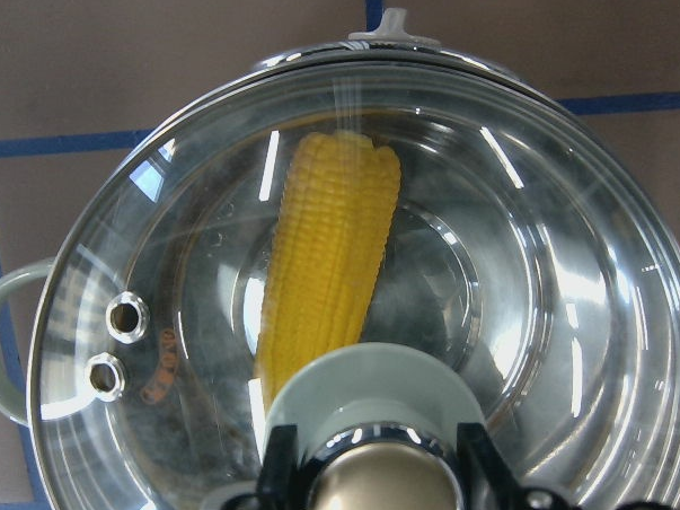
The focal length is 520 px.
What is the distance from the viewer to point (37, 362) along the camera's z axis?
18.4 cm

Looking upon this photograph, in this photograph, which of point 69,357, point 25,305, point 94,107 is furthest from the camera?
point 25,305

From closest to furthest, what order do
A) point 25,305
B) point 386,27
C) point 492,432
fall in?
point 386,27 → point 492,432 → point 25,305

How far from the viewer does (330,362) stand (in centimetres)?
16.0

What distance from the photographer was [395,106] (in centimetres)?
18.6

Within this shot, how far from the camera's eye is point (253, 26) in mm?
293

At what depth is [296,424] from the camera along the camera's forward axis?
153mm

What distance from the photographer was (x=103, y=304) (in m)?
0.192

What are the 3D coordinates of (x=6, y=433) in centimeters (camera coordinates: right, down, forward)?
(-21.9, 11.7, 34.0)

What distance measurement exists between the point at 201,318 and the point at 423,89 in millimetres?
145

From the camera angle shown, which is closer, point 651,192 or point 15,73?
point 15,73

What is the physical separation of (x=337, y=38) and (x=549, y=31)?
0.121 m

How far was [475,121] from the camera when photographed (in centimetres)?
18.8

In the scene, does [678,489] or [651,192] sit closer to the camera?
[678,489]

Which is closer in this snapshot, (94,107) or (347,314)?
(347,314)

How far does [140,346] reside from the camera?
212 millimetres

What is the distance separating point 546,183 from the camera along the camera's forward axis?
0.202 meters

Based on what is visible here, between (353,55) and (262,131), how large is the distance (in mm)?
40

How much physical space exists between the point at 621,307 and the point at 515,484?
118 mm

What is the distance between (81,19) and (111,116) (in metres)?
0.054

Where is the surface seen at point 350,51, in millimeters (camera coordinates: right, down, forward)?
(3, -68, 175)

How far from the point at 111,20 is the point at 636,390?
31.9 centimetres

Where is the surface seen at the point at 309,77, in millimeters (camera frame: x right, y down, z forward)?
(-10, -60, 176)
